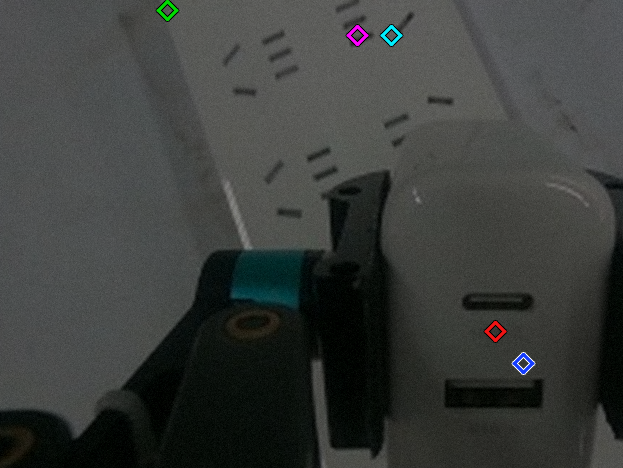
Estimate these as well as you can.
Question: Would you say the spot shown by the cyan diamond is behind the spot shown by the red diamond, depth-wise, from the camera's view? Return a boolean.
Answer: True

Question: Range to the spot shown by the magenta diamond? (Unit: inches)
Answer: Estimated at 7.6 inches.

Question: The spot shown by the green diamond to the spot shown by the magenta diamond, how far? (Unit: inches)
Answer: About 2.5 inches, straight-line.

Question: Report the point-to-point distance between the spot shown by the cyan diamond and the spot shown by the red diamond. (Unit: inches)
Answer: Roughly 5.1 inches in a straight line.

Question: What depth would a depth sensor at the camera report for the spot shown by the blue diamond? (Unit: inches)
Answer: Estimated at 3.3 inches.

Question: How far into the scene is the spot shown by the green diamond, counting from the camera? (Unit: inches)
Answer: Around 8.5 inches.

